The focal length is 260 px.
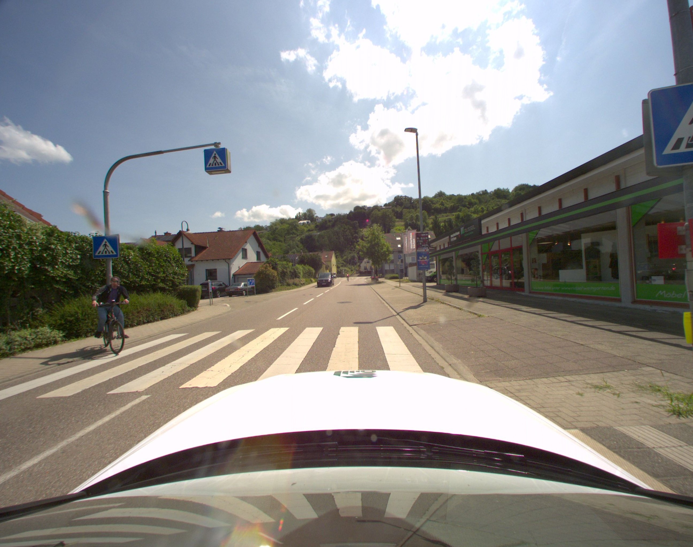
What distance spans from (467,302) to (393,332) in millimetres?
5336

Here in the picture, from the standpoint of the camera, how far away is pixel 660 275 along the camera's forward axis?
830 centimetres

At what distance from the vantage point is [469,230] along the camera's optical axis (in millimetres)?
13398

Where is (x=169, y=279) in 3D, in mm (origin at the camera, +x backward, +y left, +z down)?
(-12268, 8584, 351)

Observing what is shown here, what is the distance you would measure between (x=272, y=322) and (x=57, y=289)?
6.41 metres

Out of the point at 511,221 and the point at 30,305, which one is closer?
the point at 30,305

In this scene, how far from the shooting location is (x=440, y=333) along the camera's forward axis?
6.29 m

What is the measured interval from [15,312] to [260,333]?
21.1 ft

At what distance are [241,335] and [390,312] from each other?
5530 mm

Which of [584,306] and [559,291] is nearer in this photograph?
[584,306]

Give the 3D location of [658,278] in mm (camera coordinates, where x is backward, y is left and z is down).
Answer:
(-7097, -8396, 183)

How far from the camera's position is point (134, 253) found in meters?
10.4

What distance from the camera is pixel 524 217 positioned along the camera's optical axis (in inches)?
487

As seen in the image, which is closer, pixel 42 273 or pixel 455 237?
pixel 42 273

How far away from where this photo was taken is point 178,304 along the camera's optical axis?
11.6 meters

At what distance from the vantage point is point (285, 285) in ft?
105

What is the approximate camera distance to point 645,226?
8.88 metres

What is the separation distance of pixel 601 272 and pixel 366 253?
28.2 m

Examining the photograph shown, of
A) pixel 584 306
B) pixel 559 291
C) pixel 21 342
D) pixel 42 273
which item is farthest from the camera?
pixel 559 291

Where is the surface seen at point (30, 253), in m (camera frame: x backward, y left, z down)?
(-6.76, 8.36, -0.49)

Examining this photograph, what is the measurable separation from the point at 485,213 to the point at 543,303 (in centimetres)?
663

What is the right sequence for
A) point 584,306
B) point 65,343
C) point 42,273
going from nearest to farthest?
point 65,343
point 42,273
point 584,306

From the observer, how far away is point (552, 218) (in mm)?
7915
